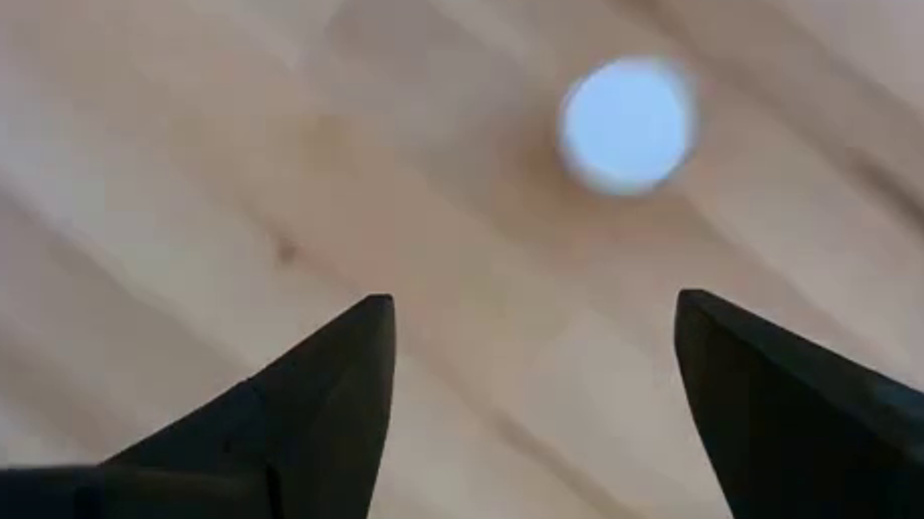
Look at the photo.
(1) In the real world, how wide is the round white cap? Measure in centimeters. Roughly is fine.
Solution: 3 centimetres.
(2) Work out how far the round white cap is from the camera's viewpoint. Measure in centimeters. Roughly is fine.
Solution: 14 centimetres.
